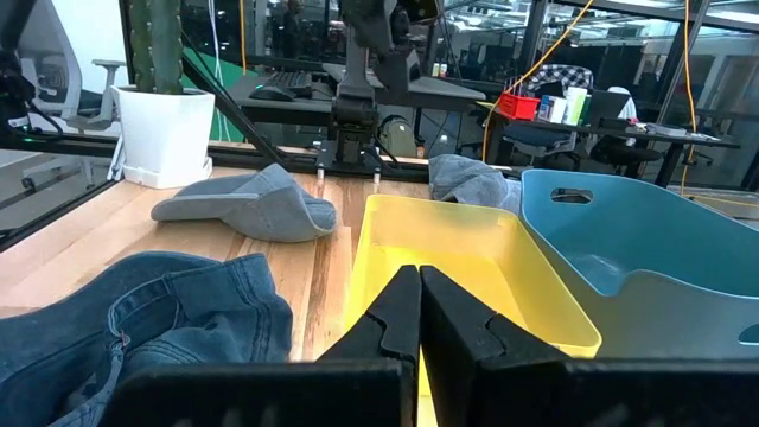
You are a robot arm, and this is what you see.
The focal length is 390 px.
fingertip plane to the denim located at 174,307 = 164 mm
distance from fingertips to the yellow tray located at 467,239 = 400 mm
the denim located at 174,307 left/right of gripper = left
EE-frame vertical error the denim located at 174,307 = down by 123 mm
